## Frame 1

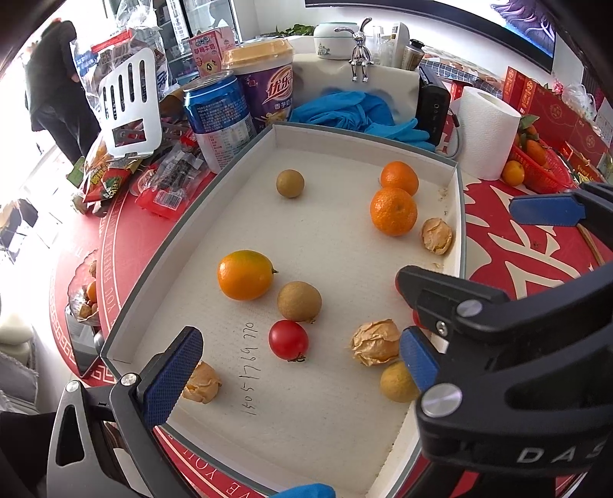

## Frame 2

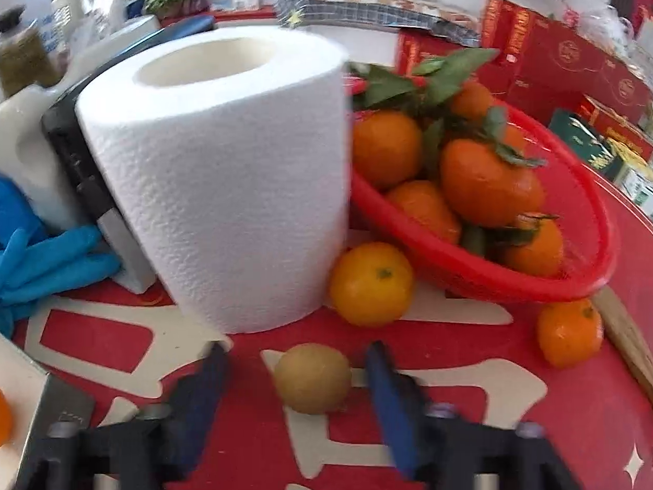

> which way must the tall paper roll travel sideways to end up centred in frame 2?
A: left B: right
B
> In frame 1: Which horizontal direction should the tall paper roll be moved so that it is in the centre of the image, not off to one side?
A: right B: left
B
